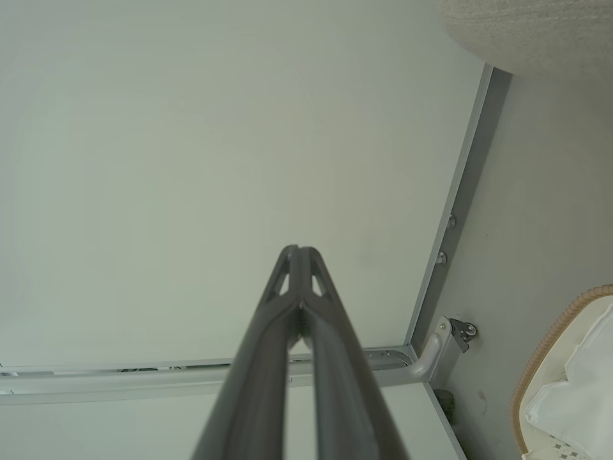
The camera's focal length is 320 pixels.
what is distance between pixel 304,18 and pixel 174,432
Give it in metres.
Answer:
0.880 m
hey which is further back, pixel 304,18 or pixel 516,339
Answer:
Pixel 516,339
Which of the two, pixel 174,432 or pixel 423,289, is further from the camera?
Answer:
Pixel 423,289
